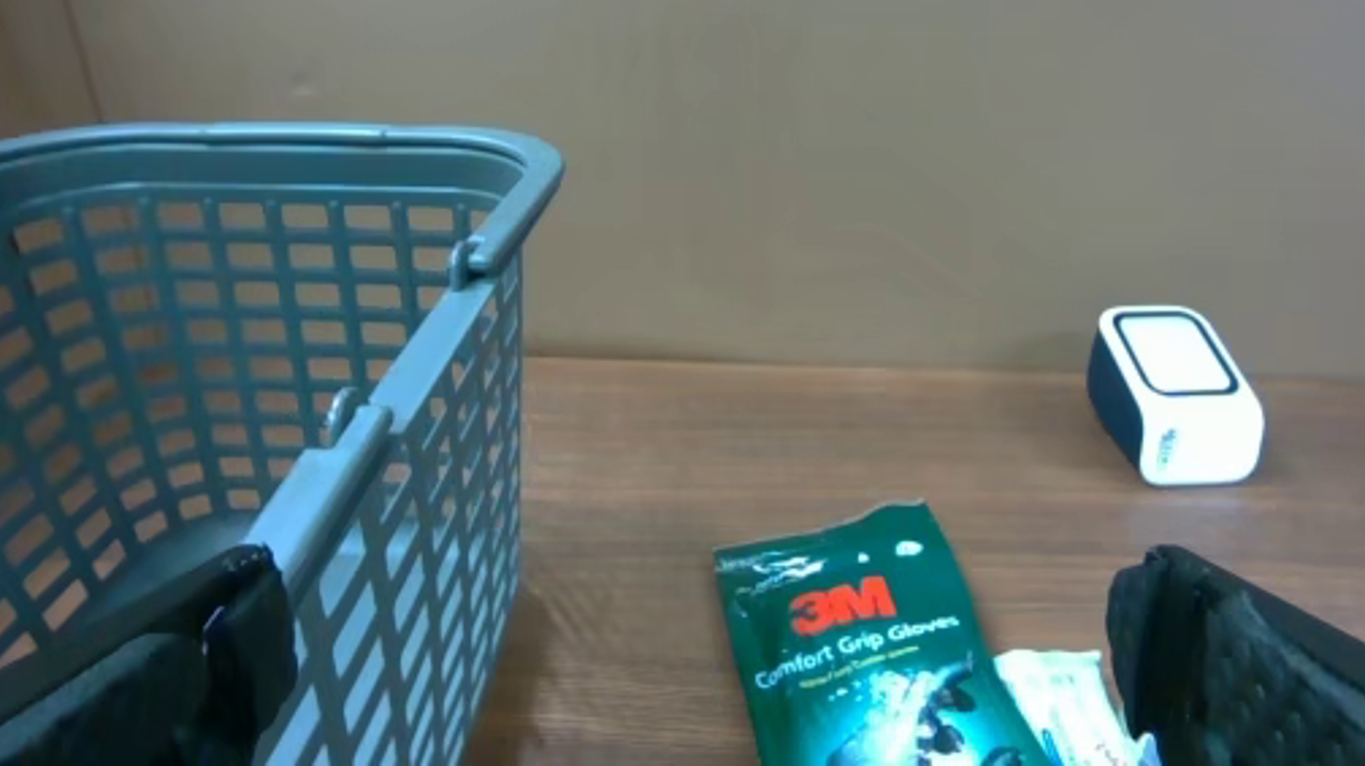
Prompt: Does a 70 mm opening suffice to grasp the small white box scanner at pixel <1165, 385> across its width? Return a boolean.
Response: false

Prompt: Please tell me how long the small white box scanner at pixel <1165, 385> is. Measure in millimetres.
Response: 145 mm

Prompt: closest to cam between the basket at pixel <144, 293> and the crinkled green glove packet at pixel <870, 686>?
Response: the crinkled green glove packet

